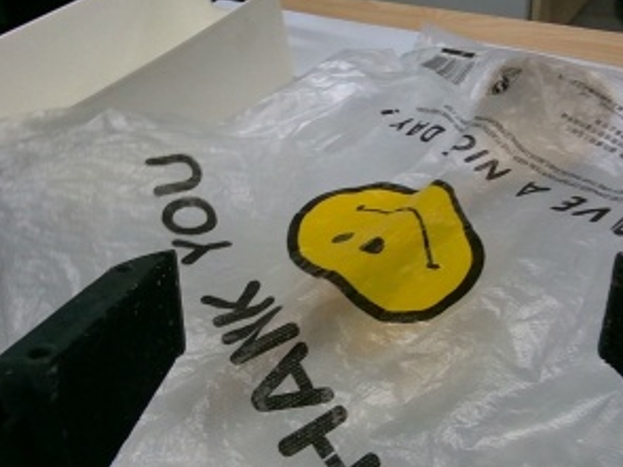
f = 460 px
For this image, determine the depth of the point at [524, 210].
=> 22.4 centimeters
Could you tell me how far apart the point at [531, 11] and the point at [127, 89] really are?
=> 142.9 centimeters
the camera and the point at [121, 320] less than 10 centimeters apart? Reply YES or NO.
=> YES
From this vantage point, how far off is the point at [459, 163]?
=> 25.8 centimeters
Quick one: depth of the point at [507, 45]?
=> 43.3 centimeters
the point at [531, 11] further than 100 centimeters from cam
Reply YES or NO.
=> YES
